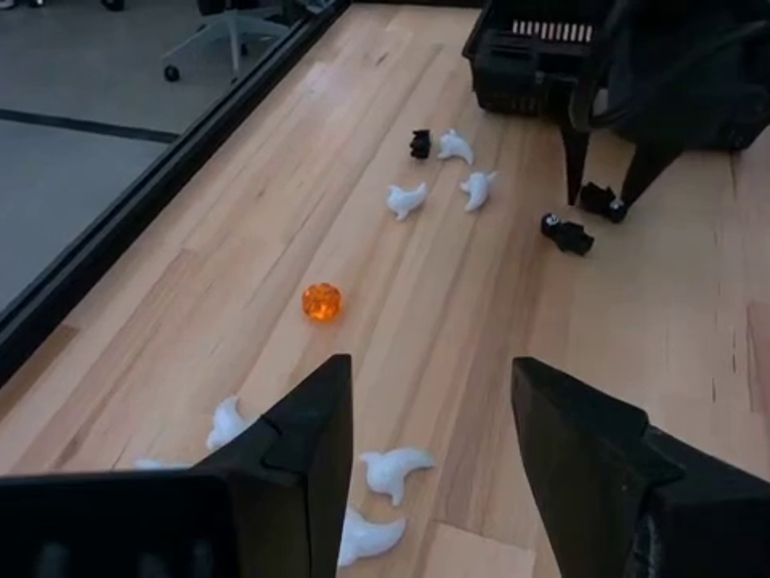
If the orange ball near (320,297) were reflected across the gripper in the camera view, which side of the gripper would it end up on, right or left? Right.
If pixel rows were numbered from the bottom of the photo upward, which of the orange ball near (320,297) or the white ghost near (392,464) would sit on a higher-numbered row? The orange ball.
